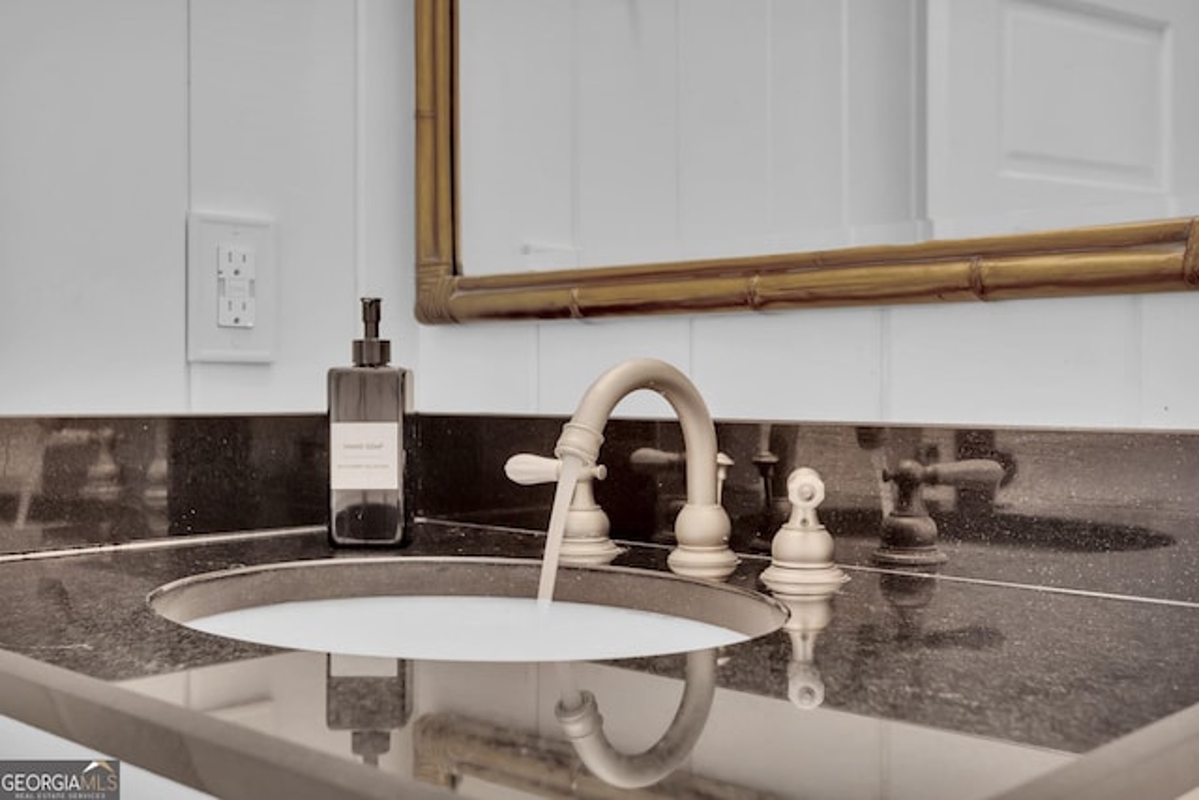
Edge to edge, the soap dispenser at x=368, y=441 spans 0.06 metres.
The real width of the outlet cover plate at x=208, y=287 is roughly 0.07 metres.
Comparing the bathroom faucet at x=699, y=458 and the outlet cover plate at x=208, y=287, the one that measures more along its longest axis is the bathroom faucet.
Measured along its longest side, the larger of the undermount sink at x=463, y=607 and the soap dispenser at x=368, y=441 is the undermount sink.
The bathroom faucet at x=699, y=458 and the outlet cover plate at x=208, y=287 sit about 0.46 metres from each other.
